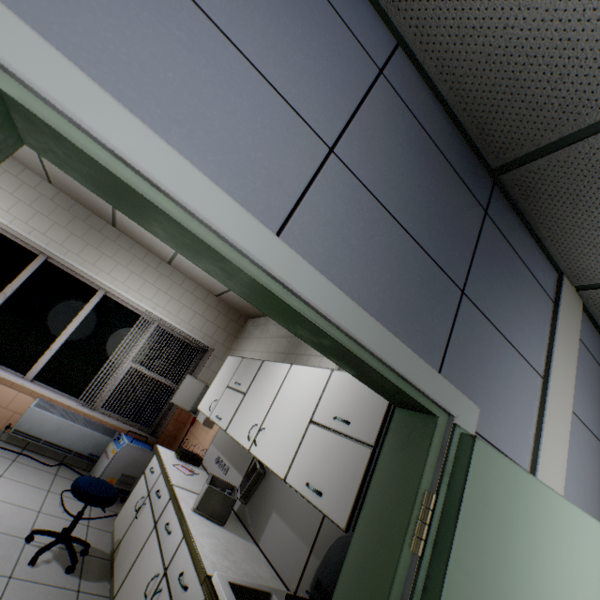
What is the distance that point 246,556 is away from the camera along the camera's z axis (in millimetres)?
2061

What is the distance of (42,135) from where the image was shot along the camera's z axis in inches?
25.5

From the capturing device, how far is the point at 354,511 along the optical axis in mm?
1442

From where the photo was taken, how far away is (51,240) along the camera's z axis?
456 centimetres

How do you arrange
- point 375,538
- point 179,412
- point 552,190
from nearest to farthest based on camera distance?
point 375,538
point 552,190
point 179,412

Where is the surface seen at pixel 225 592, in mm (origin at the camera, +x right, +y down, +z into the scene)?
(-371, 1460, 1495)

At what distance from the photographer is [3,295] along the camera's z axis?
4.32m

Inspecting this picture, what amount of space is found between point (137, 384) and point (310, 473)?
4324 millimetres

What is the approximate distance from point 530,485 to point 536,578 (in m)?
0.30

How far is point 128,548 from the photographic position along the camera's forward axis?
267 centimetres

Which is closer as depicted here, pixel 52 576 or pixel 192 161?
pixel 192 161

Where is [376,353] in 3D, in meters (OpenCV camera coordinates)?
(0.24, 0.17, 0.95)

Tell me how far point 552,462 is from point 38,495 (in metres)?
4.72

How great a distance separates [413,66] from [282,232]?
107 centimetres

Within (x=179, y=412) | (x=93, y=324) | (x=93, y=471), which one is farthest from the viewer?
(x=179, y=412)

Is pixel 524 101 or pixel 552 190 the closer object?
pixel 524 101

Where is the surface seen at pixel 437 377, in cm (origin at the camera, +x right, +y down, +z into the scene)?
(50, 28, 109)

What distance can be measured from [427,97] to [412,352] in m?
1.13

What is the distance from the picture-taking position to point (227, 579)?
1612mm

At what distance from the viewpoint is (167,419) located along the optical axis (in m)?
5.09

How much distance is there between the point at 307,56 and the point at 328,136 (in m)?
0.27

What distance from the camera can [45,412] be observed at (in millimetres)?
4199

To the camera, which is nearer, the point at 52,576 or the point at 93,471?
the point at 52,576
